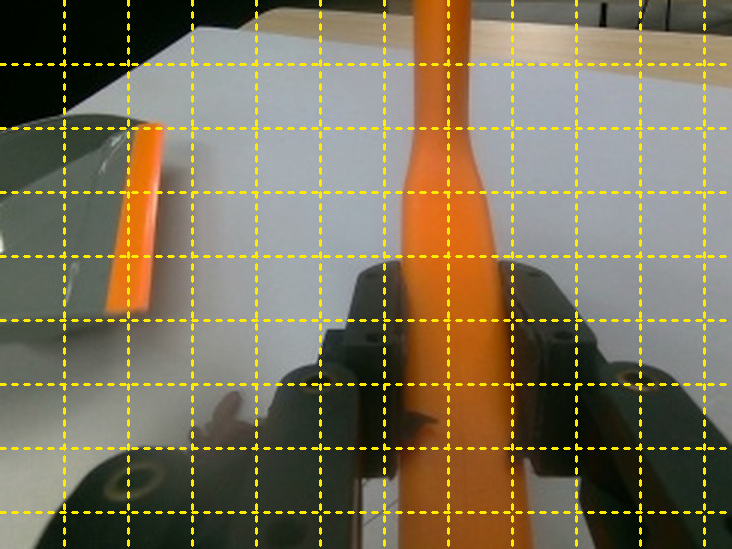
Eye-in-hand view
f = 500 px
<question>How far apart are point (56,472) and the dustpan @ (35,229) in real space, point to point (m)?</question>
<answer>0.193 m</answer>
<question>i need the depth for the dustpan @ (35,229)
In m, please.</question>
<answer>0.345 m</answer>
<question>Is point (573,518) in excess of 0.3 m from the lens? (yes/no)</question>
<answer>no</answer>
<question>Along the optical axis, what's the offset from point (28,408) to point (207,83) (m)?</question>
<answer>0.206 m</answer>
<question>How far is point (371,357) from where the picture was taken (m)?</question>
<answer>0.076 m</answer>
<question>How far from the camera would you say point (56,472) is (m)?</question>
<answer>0.216 m</answer>
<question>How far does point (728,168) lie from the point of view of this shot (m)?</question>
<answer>0.225 m</answer>
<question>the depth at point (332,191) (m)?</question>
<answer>0.296 m</answer>
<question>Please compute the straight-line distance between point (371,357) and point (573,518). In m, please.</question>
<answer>0.116 m</answer>
